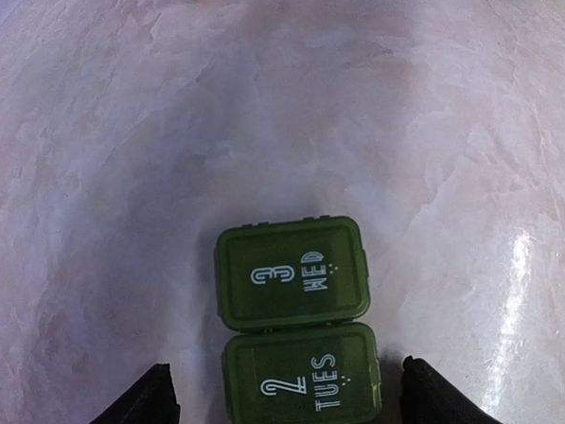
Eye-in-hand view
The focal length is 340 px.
Along the viewing direction, how far away is the point at (549,37)? Report lengths in metres. Leave out the unit.
0.131
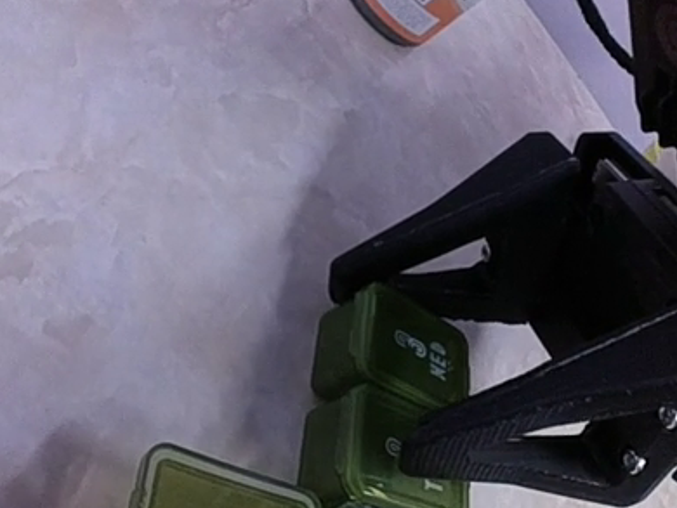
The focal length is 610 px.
Along the viewing direction, how far away is the point at (349,113)? Report lengths in metres. Leave out the unit.
0.229
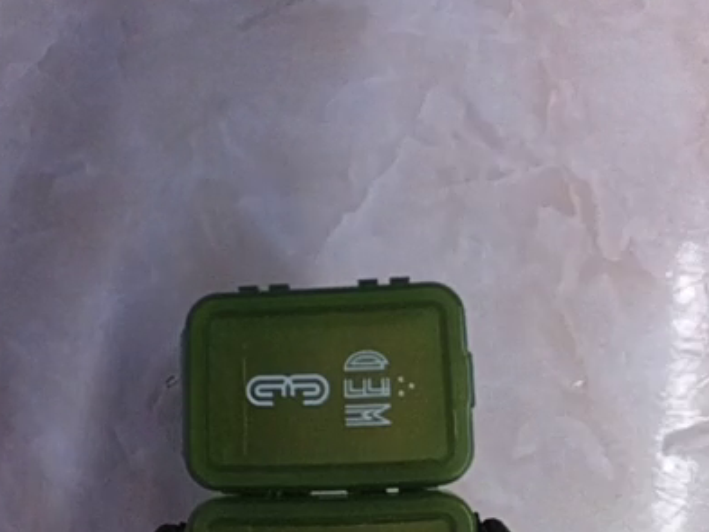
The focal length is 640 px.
Along the viewing direction, how far away is the point at (240,118)? Report lengths in metres. Leave out the unit.
0.174
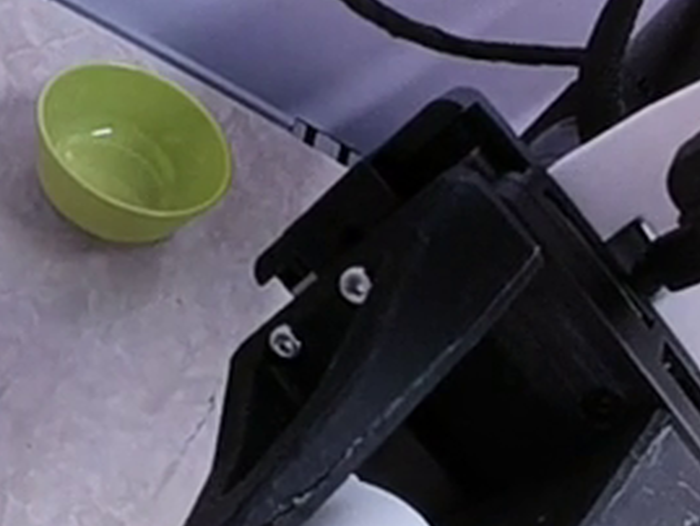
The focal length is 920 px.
Along the viewing direction, how far away is the point at (578,516)? Report lengths in metres. Leave out the unit.
0.137
